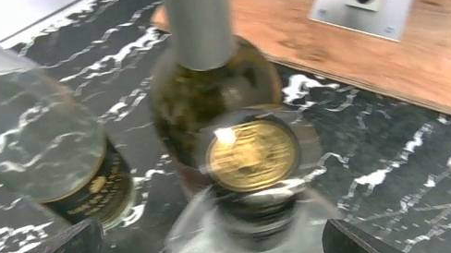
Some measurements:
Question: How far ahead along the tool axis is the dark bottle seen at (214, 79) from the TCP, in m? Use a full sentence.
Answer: The forward offset of the dark bottle seen at (214, 79) from the gripper's fingertips along the gripper's pointing direction is 0.071 m.

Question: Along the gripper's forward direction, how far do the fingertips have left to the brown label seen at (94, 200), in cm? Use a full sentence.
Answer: The approach-axis offset between the TCP and the brown label seen at (94, 200) is 11.1 cm.

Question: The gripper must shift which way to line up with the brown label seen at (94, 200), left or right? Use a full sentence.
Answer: To reach the brown label seen at (94, 200), the hand has to go left.

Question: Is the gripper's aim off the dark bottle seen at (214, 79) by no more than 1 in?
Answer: Yes

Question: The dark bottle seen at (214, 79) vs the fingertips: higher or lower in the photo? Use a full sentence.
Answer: In the photo, the dark bottle seen at (214, 79) appears higher than the fingertips.

